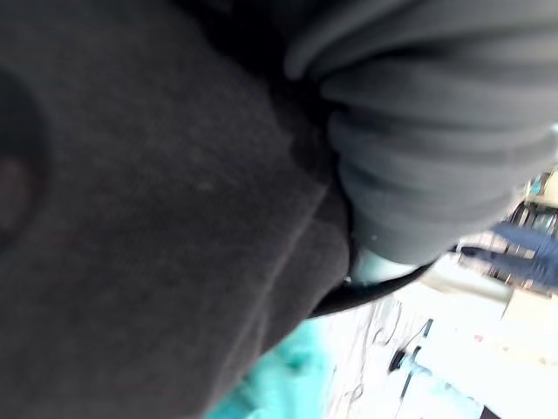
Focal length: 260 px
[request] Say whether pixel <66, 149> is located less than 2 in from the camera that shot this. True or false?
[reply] False.
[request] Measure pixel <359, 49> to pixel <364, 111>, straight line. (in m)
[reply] 0.017 m.
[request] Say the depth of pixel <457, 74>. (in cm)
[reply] 7.1 cm.
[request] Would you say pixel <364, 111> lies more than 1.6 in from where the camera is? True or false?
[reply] True.
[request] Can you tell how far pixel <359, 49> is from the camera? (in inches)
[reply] 2.9 in.
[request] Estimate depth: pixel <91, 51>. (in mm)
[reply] 89 mm.
